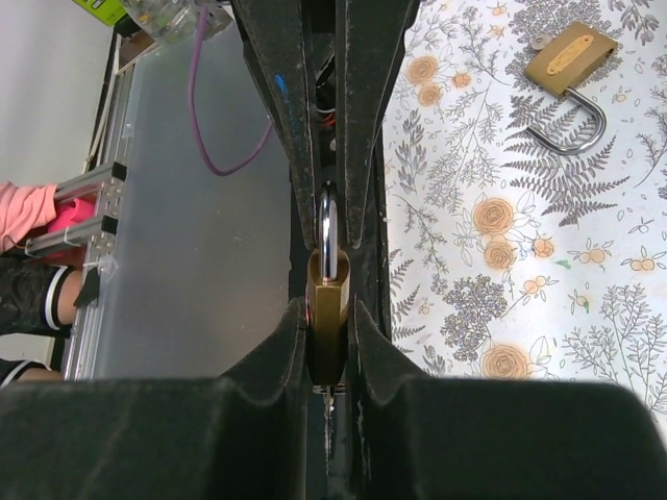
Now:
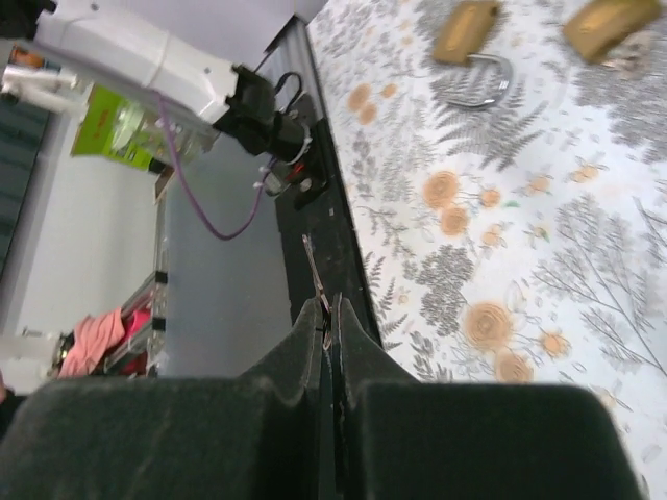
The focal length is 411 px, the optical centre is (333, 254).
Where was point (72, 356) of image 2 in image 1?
out of view
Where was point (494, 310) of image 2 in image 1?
[516, 355]
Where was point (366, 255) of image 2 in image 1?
[392, 250]
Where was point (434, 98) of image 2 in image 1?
[511, 114]
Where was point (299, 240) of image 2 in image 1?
[314, 201]
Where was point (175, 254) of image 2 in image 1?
[139, 148]
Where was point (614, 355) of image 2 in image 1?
hidden
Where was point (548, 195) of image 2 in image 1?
[601, 269]
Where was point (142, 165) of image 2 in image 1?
[108, 19]
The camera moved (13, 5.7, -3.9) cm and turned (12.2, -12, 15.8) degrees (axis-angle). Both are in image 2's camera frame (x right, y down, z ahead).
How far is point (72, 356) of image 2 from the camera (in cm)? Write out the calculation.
In image 1: out of view, so can't triangulate
Depth by eye ≈ 94.3 cm
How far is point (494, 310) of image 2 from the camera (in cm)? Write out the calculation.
In image 1: (516, 355)
Lens distortion: small
Without the rotation = (516, 355) rotated by (-12.2, 12, -15.8) degrees = (690, 395)
Parallax in x = 690 - 494 = 196 px
Pixels from centre = 690 - 333 = 357 px
Depth = (focal length · move right - pixels from centre · move ahead) / parallax = (411 · 13 - 357 · (-3.9)) / 196 = (5343 - (-1392.3)) / 196 = 6735.3 / 196 = 34.4 cm
